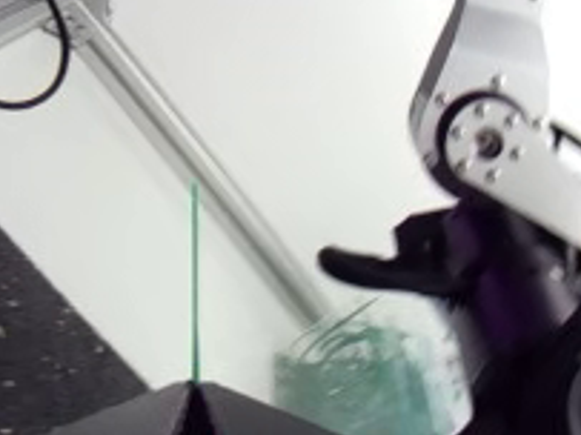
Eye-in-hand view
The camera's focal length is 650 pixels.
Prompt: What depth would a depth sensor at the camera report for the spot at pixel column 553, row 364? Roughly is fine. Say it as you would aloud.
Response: Twenty centimetres

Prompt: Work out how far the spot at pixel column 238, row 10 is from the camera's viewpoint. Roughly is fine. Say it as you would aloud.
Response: Seventy centimetres

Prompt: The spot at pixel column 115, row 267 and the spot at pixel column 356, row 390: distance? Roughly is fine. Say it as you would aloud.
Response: Twenty-three centimetres

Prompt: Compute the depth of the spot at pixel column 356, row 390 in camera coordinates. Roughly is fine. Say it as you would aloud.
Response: Fifty-six centimetres

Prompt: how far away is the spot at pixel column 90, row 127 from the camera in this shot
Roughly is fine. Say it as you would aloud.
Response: Fifty-nine centimetres

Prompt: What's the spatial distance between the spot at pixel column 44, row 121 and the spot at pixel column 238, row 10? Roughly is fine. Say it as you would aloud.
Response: Twenty-eight centimetres

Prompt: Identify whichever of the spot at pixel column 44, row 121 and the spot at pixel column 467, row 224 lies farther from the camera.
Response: The spot at pixel column 44, row 121

